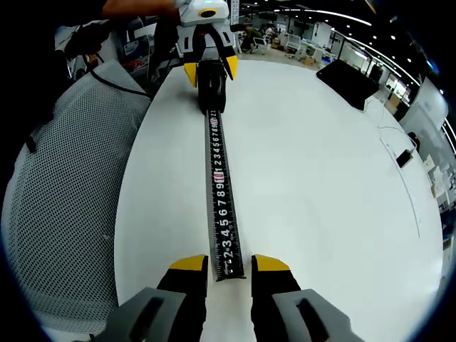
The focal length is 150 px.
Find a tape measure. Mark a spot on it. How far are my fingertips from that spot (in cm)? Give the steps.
Where the fingertips would meet: at (234, 249), depth: about 12.5 cm
Tape measure: at (226, 256), depth: about 11.9 cm
Ahead = object depth - fingertip depth = 11.9 - 12.5 = -0.6 cm
Right of the fingertips: about -0.6 cm
Down from the fingertips: about 0.4 cm
Total distance = sqrt(ahead^2 + right^2 + down^2) = sqrt((-0.6)^2 + (-0.6)^2 + 0.4^2) = 0.9 cm
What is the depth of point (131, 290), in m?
0.106
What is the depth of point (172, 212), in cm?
15.4
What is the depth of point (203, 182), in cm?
17.2
